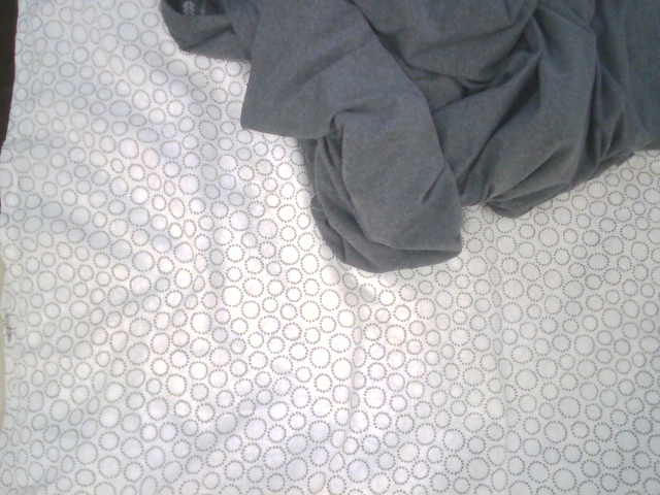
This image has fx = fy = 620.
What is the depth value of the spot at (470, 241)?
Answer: About 0.437 m.
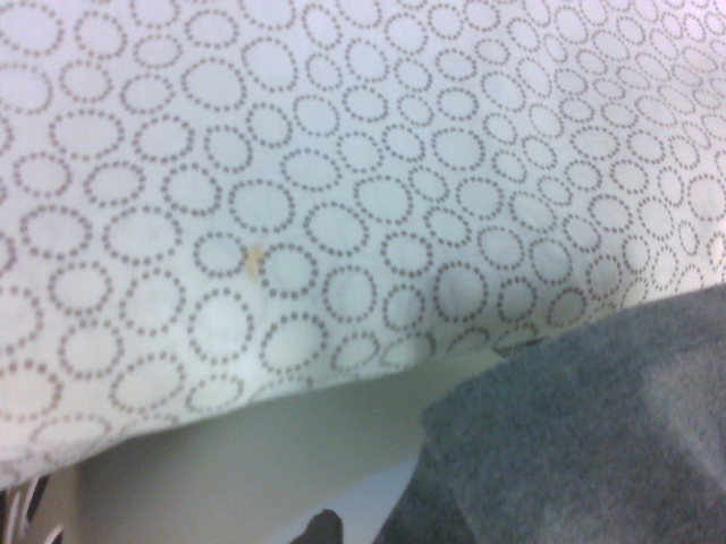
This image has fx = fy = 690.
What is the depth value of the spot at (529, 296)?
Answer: About 0.182 m.
